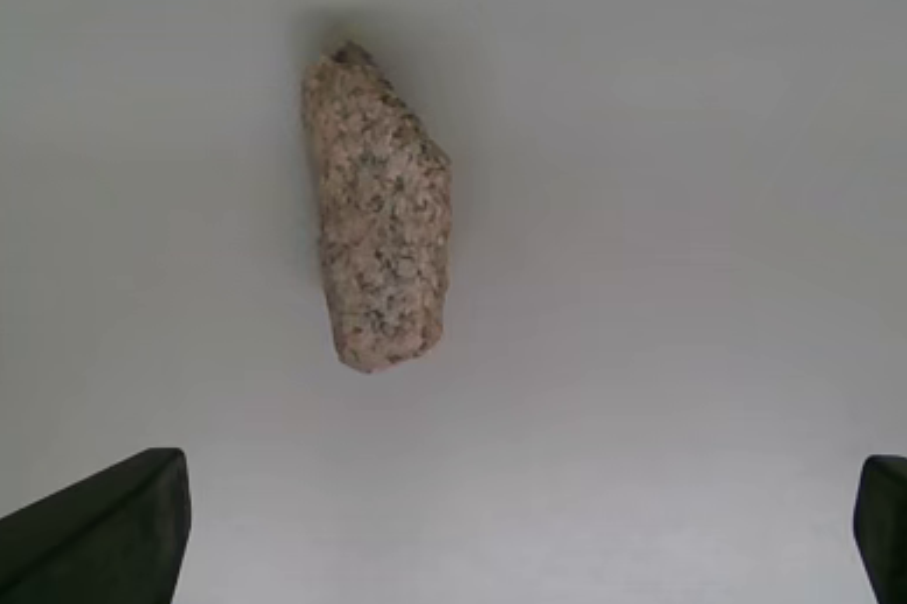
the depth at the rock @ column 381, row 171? roughly 187 mm
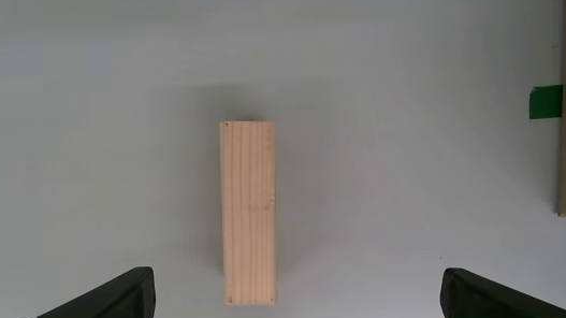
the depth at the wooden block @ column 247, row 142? roughly 277 mm
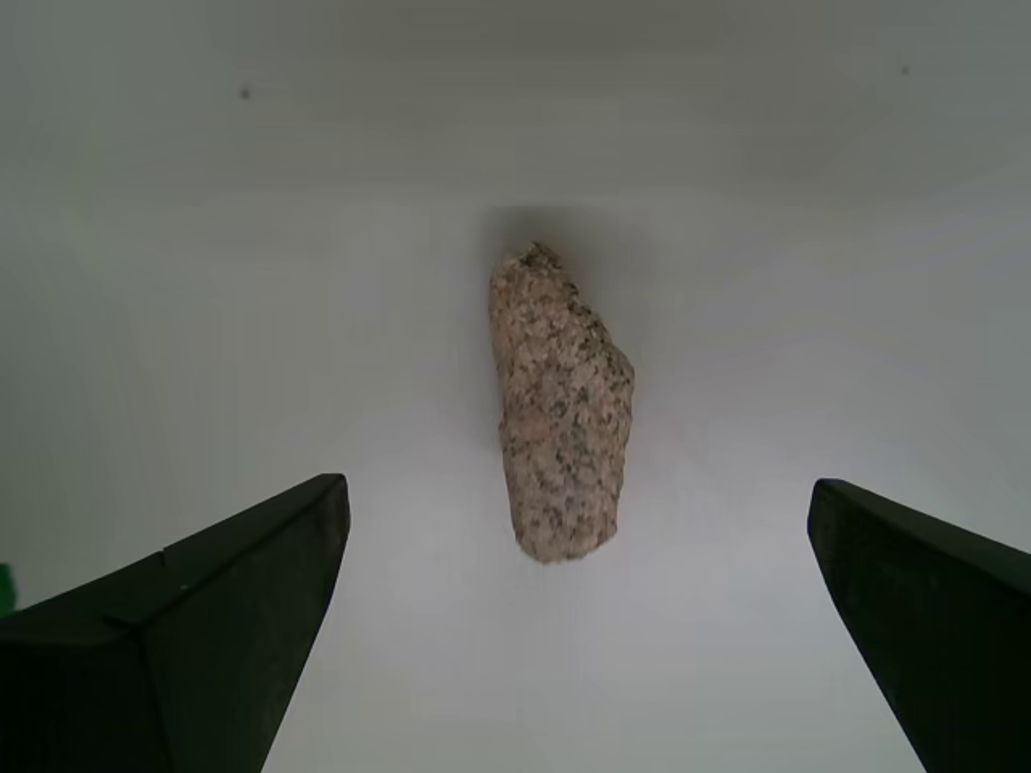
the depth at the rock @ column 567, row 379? roughly 132 mm
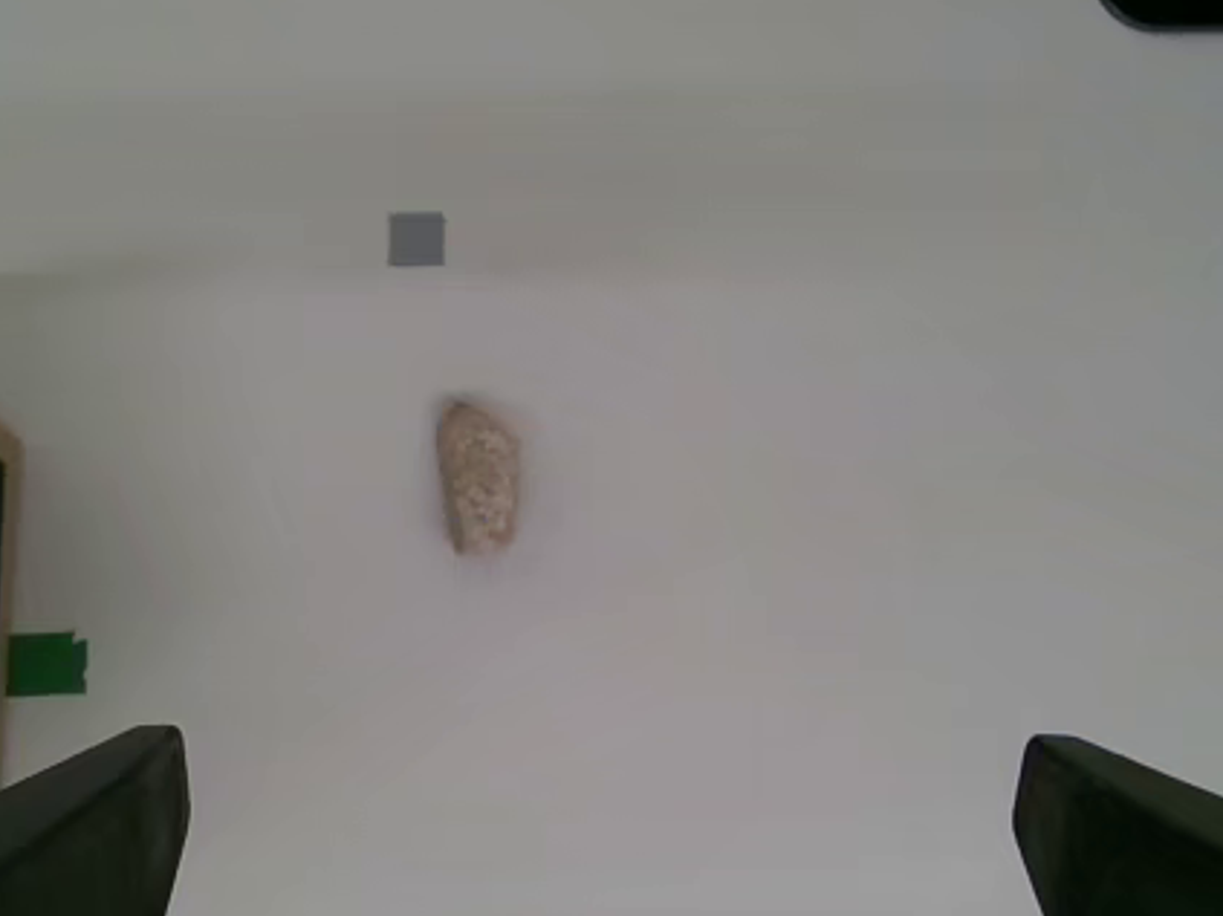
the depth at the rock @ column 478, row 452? roughly 459 mm
